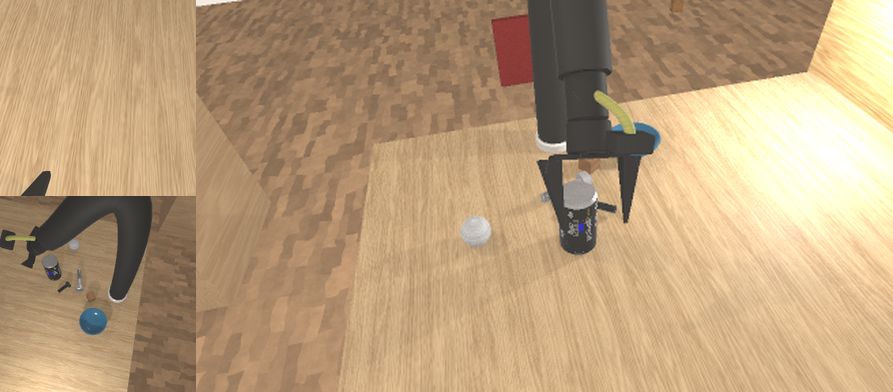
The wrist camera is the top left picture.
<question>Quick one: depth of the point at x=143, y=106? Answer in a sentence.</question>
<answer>Its depth is about 307 millimetres.</answer>
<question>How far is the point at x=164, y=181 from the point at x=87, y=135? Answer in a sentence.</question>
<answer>My estimate is 132 millimetres.</answer>
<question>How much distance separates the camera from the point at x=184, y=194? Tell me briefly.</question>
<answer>Roughly 263 millimetres from the viewpoint.</answer>
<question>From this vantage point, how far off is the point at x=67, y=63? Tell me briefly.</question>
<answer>306 millimetres.</answer>
